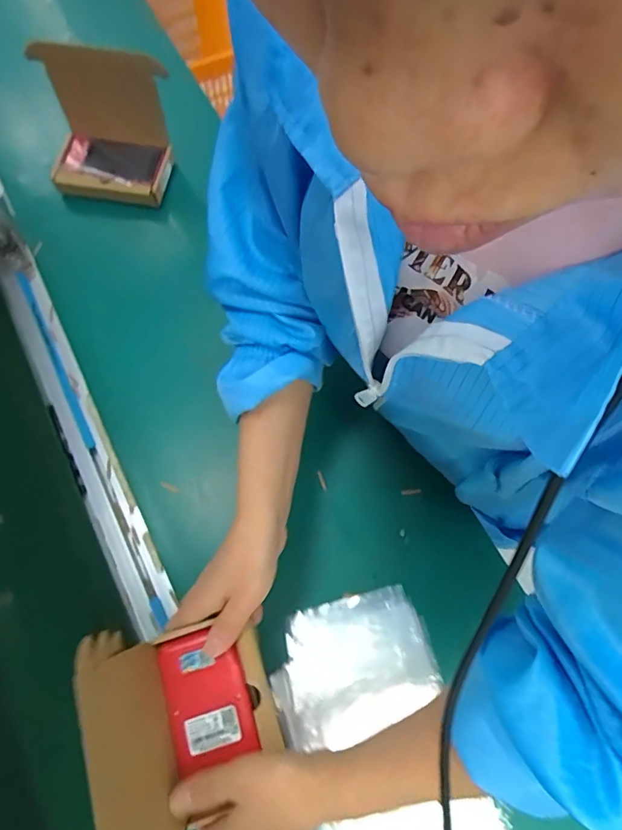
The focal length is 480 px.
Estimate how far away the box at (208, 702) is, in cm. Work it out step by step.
Endpoints: (199, 629), (222, 764)
Real size ~ 10.7 cm
Apparent size = sqrt((222 - 199)**2 + (764 - 629)**2) = 137 px
Depth = focal length * real size / apparent size = 480 * 10.7 / 137 = 37.5 cm
